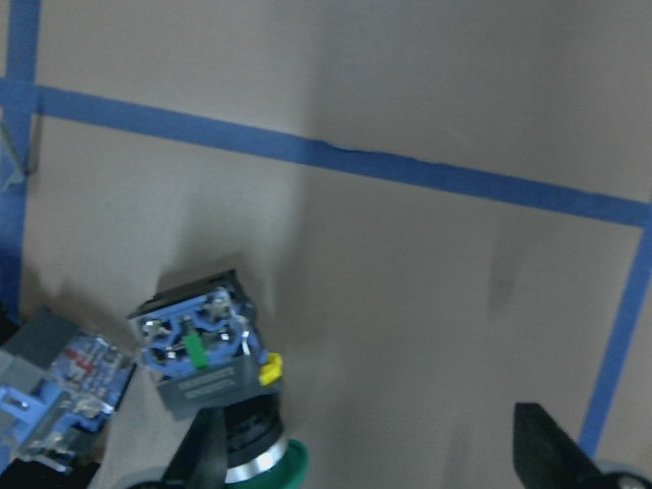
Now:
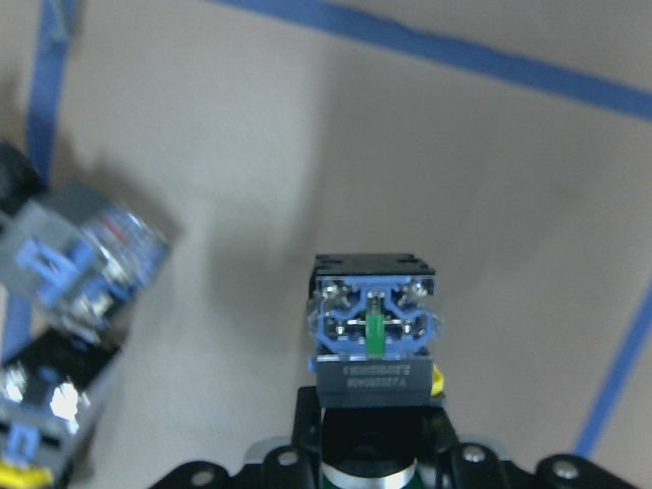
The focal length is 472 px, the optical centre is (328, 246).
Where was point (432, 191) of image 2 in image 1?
[376, 284]
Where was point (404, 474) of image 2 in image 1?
moved
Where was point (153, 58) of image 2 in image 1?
[107, 191]
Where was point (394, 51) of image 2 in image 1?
[328, 165]
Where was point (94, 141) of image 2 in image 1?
[58, 267]
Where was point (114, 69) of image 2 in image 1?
[72, 203]
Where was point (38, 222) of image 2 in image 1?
[2, 365]
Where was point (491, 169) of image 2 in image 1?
[429, 261]
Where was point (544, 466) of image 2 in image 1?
on the gripper
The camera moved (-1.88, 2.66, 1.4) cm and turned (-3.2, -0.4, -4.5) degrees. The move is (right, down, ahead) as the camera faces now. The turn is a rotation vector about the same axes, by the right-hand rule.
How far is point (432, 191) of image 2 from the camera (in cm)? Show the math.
In image 1: (376, 284)
Lens distortion: small
With the camera's turn undone = (376, 284) rotated by (3.2, 0.4, 4.5) degrees = (377, 261)
Disparity in y = 261 - 191 = 70 px
Pixels from centre = 261 - 246 = 15 px
Depth = (focal length * move down - pixels from centre * move ahead) / disparity = (472 * 2.66 - 15 * 1.4) / 70 = (1255.52 - 21) / 70 = 1234.52 / 70 = 17.6 cm
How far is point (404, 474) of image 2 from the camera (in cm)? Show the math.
In image 1: it moved, so can't triangulate
Depth: about 12.7 cm
